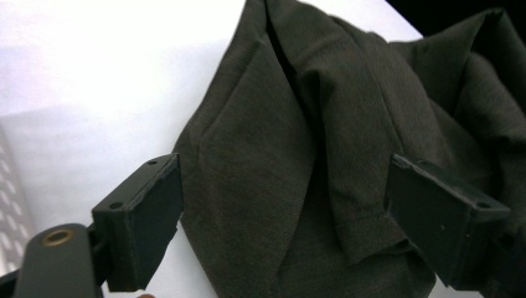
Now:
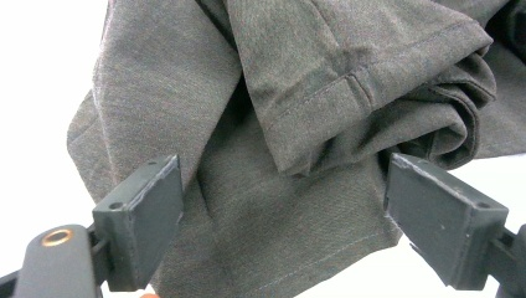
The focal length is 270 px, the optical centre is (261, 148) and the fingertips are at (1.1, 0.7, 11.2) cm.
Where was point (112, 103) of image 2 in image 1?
[229, 180]
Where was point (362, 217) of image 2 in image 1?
[393, 293]
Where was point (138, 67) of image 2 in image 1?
[248, 148]
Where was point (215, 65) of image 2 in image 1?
[300, 146]
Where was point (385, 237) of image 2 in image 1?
out of view
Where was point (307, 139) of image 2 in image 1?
[375, 246]
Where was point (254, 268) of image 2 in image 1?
out of view
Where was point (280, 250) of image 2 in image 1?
out of view
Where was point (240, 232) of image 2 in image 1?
[299, 290]
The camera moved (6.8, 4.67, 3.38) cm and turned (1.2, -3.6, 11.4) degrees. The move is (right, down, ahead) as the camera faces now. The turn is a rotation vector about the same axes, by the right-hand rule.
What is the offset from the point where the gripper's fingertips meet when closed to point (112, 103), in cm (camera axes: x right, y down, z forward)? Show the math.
Same point in image 1: (229, 180)
Lens distortion: small
Without the rotation = (229, 180) rotated by (-1.2, 3.6, -11.4) degrees = (253, 190)
Shift in x = 253 - 112 = 141 px
Pixels from centre = 253 - 261 = -8 px
Depth = (focal length * move right - pixels from centre * move ahead) / shift = (270 * 6.8 - (-8) * 3.38) / 141 = (1836 - (-27.04)) / 141 = 1863.04 / 141 = 13.2 cm
Right of the camera = (x - centre x) * depth / focal length = (112 - 261) * 13.2 / 270 = -7.3 cm
Down from the camera = (y - centre y) * depth / focal length = (103 - 148) * 13.2 / 270 = -2.2 cm
From the fingertips = (right, down, depth) - fingertips = (-7.3, -2.2, 13.2) - (1.1, 0.7, 11.2) = (-8.4, -2.9, 2.0) cm
If I closed now, would that point be between the fingertips? no
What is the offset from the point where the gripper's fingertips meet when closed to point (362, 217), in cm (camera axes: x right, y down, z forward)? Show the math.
Same point in image 1: (393, 293)
Lens distortion: small
Without the rotation = (393, 293) rotated by (-1.2, 3.6, -11.4) degrees = (445, 274)
Shift in x = 445 - 362 = 83 px
Pixels from centre = 445 - 261 = 184 px
Depth = (focal length * move right - pixels from centre * move ahead) / shift = (270 * 6.8 - 184 * 3.38) / 83 = (1836 - 621.92) / 83 = 1214.08 / 83 = 14.6 cm
Right of the camera = (x - centre x) * depth / focal length = (362 - 261) * 14.6 / 270 = 5.5 cm
Down from the camera = (y - centre y) * depth / focal length = (217 - 148) * 14.6 / 270 = 3.7 cm
From the fingertips = (right, down, depth) - fingertips = (5.5, 3.7, 14.6) - (1.1, 0.7, 11.2) = (4.4, 3.0, 3.4) cm
If I closed now, would that point be between the fingertips? no
